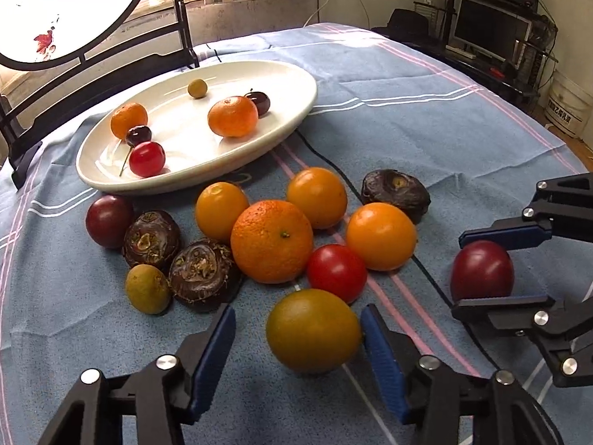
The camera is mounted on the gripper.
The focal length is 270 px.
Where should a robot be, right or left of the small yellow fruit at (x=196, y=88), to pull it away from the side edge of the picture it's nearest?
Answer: right
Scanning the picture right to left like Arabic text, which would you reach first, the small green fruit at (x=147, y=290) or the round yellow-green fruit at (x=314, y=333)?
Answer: the round yellow-green fruit
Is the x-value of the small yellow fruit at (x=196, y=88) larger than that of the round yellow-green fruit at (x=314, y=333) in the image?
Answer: no
